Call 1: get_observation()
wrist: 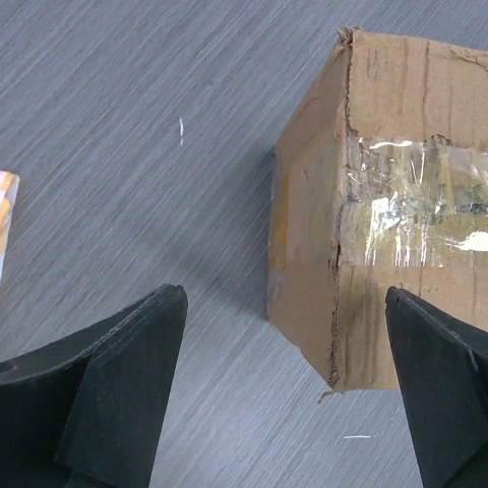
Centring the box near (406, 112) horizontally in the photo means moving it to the left.
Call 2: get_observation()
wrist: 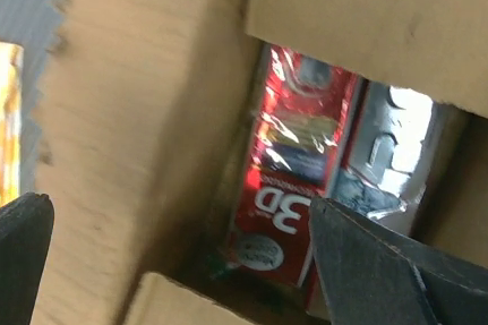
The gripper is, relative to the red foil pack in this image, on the left.
